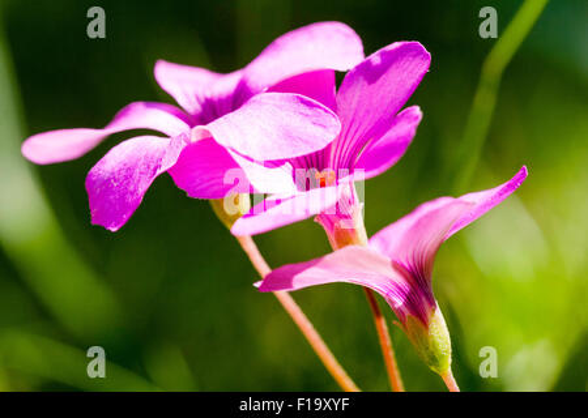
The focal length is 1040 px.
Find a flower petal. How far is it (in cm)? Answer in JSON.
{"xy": [93, 137], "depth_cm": 6.4}
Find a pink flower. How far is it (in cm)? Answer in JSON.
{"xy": [211, 124], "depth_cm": 5.9}
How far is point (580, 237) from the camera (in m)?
0.088
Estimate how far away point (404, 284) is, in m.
0.061
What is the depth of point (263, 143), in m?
0.056
